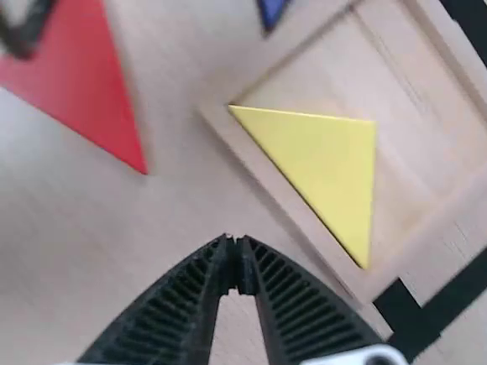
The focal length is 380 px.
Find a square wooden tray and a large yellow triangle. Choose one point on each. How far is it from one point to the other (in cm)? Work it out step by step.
Square wooden tray: at (392, 63), depth ≈ 18.4 cm
Large yellow triangle: at (323, 154), depth ≈ 17.1 cm
Difference in the image plane ≈ 5.7 cm
Depth difference = 18.4 − 17.1 = 1.3 cm
Distance = √(difference in the image plane² + depth difference²) = √(5.7² + 1.3²) = 5.8 cm
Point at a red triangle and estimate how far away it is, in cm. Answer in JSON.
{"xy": [71, 80], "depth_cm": 15.8}
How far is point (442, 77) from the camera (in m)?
0.19
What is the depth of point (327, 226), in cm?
17.5
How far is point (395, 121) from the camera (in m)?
0.19
